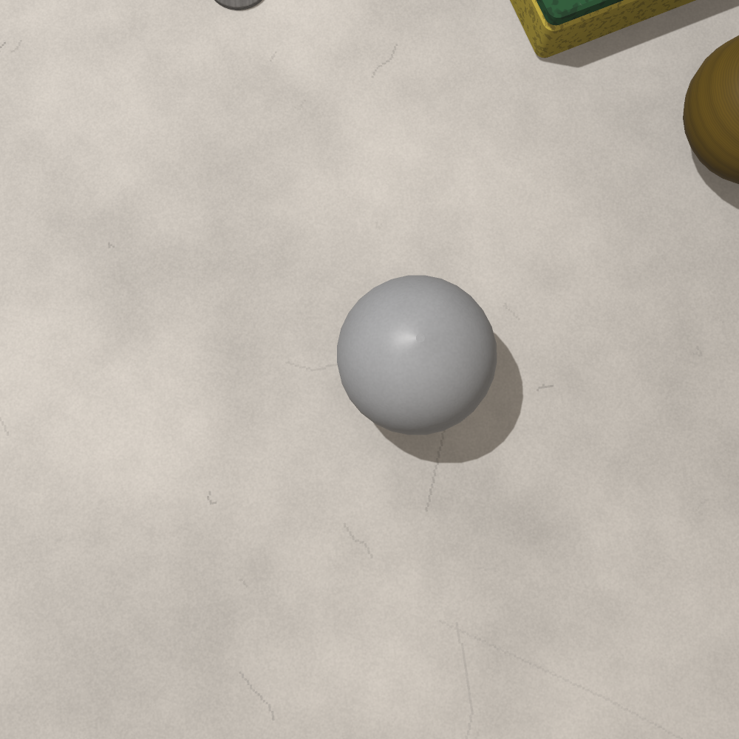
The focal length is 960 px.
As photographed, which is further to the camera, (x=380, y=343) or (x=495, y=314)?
(x=495, y=314)

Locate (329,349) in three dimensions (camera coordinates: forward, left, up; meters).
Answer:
(0.280, 0.012, 0.006)

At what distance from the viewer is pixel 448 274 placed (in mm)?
284

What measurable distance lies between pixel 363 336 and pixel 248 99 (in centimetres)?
9.8

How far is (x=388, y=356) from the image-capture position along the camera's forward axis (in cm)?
23.8

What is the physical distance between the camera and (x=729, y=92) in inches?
10.04

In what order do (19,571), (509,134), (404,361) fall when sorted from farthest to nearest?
1. (509,134)
2. (19,571)
3. (404,361)

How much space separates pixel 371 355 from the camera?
240 millimetres

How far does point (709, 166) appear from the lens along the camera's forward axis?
10.73 inches

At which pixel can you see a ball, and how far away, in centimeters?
[417, 355], 23.6 centimeters

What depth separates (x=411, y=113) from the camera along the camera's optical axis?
0.963ft

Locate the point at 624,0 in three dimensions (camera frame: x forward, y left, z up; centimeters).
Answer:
(28.0, -7.4, 10.8)

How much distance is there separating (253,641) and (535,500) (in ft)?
0.288

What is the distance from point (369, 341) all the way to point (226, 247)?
2.69 inches

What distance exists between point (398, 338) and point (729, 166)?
0.108 m

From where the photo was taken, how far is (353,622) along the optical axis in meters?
0.266

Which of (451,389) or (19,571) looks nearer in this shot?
(451,389)

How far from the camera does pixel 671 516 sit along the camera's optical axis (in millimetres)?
271
